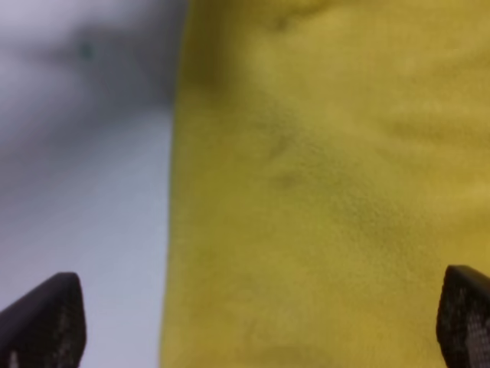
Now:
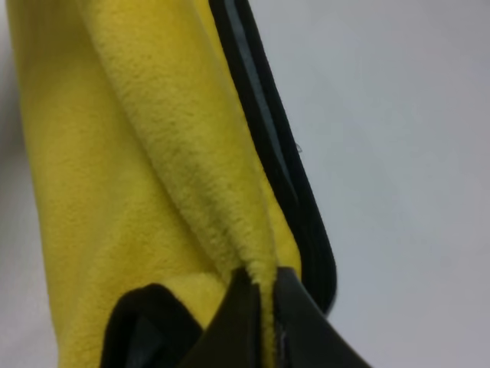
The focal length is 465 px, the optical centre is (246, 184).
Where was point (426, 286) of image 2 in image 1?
out of view
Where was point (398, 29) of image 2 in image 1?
out of view
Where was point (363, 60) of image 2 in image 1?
out of view
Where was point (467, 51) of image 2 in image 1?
out of view
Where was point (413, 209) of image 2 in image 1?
out of view
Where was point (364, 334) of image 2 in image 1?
out of view
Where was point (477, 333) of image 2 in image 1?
out of view
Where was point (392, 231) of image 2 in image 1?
out of view
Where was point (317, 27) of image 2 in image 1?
out of view
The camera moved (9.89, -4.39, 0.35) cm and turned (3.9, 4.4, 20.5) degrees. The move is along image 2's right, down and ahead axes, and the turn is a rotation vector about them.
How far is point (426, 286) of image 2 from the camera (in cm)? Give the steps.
In image 1: out of view, so can't triangulate
Estimated depth: about 24.1 cm
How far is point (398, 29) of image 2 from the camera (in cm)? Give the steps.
In image 1: out of view, so can't triangulate
Estimated depth: about 30.4 cm
